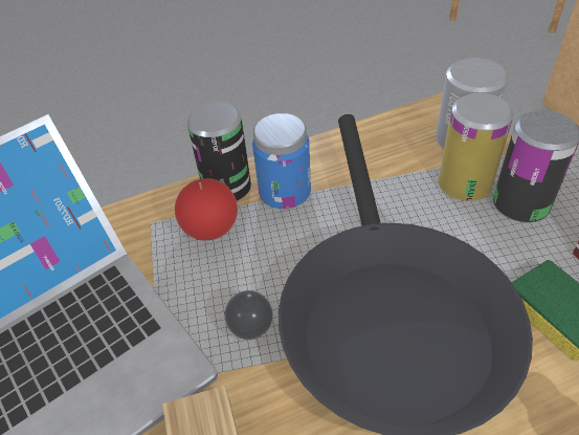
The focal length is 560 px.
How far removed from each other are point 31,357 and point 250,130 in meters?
1.44

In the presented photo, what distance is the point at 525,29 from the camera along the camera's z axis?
226.2 centimetres

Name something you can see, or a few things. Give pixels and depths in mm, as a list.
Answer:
- laptop [1, 331]: 603 mm
- jar [282, 160]: 651 mm
- can [474, 146]: 642 mm
- sponge [565, 309]: 572 mm

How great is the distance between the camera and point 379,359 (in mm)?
570

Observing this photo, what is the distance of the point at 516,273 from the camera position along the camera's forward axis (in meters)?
0.64

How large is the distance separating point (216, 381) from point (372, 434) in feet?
0.53

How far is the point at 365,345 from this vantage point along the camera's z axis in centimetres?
58.1

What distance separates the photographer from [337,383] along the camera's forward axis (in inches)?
21.86

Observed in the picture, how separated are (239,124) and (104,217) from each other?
19.5 cm

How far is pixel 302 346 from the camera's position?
1.878 ft

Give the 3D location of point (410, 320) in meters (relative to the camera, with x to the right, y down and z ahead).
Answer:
(0.127, 0.108, 0.598)

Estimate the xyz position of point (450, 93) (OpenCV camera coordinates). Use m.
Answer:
(0.203, -0.156, 0.714)

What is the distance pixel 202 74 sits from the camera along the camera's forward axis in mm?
2190

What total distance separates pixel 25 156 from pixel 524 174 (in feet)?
1.81

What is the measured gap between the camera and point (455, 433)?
0.48 metres
